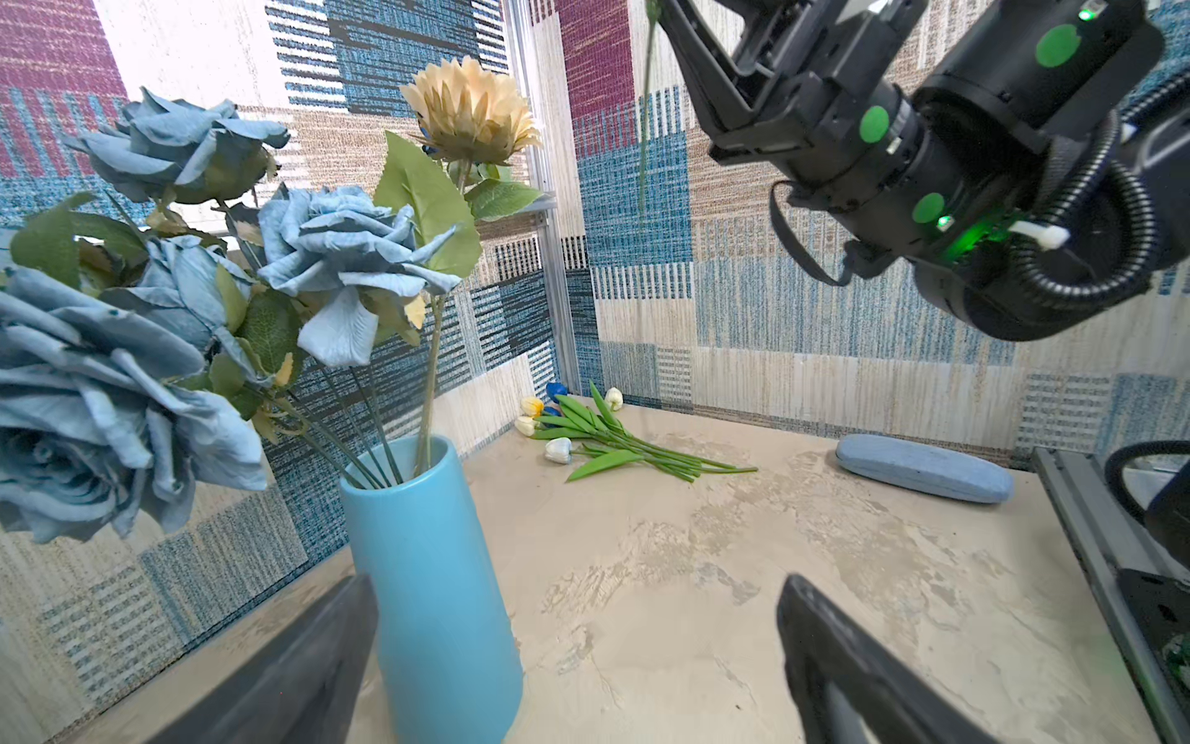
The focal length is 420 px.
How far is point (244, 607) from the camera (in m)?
0.497
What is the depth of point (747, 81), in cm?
19.6
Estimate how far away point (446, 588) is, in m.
0.268
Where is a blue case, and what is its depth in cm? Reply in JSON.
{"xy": [915, 466], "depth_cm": 48.0}
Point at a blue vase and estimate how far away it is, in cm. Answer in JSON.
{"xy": [448, 646], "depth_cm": 27.5}
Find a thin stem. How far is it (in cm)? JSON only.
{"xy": [336, 394], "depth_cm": 57.2}
